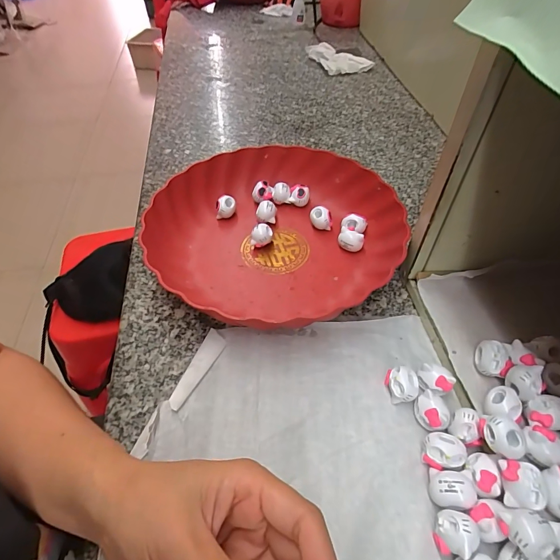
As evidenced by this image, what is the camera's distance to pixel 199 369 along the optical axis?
281mm

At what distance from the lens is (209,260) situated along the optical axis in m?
0.37

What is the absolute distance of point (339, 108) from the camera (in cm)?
59.9

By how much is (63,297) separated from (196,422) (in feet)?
1.75

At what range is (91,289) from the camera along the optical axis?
0.64 meters

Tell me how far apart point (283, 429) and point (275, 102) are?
0.55 metres

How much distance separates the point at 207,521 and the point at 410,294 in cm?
24.8

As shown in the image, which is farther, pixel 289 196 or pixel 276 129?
pixel 276 129

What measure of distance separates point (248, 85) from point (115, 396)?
62.0 centimetres

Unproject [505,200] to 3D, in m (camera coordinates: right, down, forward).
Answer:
(0.175, -0.062, 0.279)

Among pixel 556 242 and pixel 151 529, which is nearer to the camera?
pixel 151 529

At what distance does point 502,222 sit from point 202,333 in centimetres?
26.6

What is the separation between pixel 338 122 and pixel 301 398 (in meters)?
0.45

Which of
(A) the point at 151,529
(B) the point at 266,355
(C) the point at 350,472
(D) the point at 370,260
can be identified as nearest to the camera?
(A) the point at 151,529

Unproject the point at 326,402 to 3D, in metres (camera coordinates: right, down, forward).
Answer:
(0.034, 0.090, 0.265)

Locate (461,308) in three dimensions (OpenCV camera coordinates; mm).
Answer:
(151, 24, 301)

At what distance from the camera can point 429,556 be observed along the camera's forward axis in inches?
8.11

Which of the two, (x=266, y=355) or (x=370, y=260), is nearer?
(x=266, y=355)

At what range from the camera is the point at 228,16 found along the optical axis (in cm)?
104.6

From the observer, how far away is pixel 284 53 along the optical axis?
2.584ft

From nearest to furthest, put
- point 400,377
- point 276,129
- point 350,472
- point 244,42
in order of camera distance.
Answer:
point 350,472 < point 400,377 < point 276,129 < point 244,42

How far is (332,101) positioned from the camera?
61.2cm

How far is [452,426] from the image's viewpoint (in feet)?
0.78
